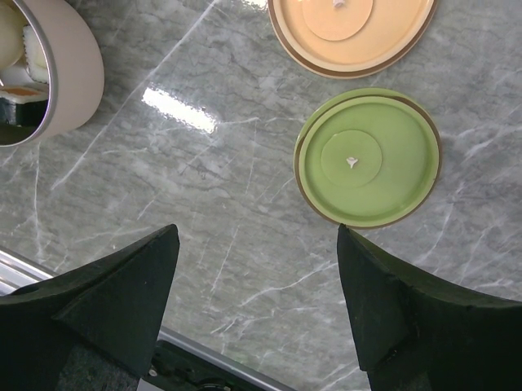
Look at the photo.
Q: Relative to my gripper, is the pale orange lid located at (x=351, y=32) on the left or the right?
A) right
B) left
A: A
Q: Is the green lid located at (x=367, y=159) rightward of where the gripper currently is?
A) No
B) Yes
A: B
Q: how far ahead along the gripper direction is the pale orange lid located at (x=351, y=32)
A) 8.3 cm
B) 14.5 cm
A: B
Q: How much farther forward along the gripper's pointing direction is the green lid located at (x=367, y=159) than the fingertips?
A) 10.0 cm
B) 17.9 cm
A: A
